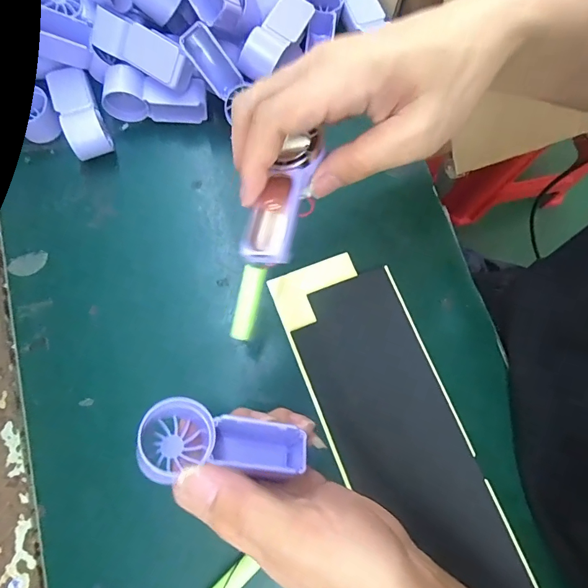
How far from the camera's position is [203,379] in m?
0.339

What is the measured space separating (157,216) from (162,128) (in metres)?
0.092

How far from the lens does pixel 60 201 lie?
1.212 ft

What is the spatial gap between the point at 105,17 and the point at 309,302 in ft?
0.978

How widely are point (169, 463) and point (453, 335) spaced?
25.0 cm

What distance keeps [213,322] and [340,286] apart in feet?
0.381

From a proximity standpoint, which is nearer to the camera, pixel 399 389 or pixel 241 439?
pixel 241 439

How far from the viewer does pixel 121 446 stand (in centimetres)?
32.1

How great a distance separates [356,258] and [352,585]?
247mm

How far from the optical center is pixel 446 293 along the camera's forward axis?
35.9cm

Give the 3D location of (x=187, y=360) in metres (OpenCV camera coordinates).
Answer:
(-0.091, 0.057, 0.342)

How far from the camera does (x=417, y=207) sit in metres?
0.373

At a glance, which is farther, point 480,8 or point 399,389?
point 399,389

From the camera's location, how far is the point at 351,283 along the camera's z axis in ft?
1.161

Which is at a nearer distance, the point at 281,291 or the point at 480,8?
the point at 480,8

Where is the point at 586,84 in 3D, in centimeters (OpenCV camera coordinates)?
(19.8, -14.2, 27.1)

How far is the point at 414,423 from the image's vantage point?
326mm

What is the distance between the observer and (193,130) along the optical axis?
1.296 ft

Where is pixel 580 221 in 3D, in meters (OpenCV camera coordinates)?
(0.842, -0.212, 1.176)

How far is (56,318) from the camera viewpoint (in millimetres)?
339

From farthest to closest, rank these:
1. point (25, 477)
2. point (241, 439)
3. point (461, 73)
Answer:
point (25, 477)
point (241, 439)
point (461, 73)

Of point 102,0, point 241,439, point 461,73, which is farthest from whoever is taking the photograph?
point 102,0

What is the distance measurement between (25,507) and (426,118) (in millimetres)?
383
